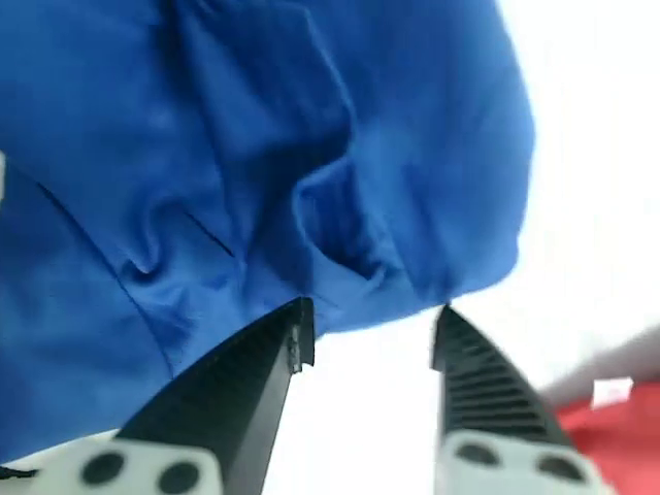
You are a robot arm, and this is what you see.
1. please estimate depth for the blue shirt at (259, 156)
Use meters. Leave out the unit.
0.164
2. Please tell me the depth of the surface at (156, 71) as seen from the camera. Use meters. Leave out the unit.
0.156
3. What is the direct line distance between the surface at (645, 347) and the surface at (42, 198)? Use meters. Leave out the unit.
0.250
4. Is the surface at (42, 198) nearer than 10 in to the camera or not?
Yes.
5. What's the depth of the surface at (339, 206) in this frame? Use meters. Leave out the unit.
0.168
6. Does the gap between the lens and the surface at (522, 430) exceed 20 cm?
No.
